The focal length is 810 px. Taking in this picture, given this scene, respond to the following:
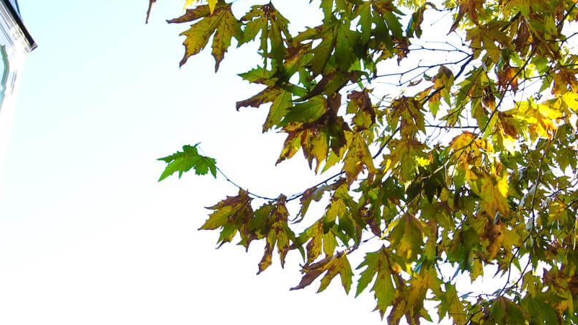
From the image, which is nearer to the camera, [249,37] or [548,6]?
[249,37]

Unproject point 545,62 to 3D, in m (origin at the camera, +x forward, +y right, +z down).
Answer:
(4.29, 1.33, -0.52)

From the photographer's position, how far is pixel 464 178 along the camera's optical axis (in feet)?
12.9

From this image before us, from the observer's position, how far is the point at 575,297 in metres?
3.96

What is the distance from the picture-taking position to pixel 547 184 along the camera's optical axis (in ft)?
14.8

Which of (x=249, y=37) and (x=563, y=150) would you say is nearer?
(x=249, y=37)

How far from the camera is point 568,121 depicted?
4678mm

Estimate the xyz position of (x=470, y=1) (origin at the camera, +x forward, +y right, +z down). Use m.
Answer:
(3.98, 0.88, -0.78)

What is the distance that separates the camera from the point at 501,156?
166 inches

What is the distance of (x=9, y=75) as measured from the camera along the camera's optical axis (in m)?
9.88

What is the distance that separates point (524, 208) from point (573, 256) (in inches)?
16.8

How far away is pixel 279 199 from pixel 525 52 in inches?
63.1

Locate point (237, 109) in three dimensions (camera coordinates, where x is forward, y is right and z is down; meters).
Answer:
(3.08, -0.20, -0.20)

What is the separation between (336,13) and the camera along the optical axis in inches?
134

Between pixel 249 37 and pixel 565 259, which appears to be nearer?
pixel 249 37

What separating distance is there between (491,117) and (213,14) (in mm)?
1547

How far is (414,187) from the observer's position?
12.1 feet

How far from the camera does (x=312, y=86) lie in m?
3.25

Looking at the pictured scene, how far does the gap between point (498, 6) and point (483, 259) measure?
1.49 meters

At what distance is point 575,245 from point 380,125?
1.10 meters

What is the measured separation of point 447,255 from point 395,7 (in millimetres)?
1275
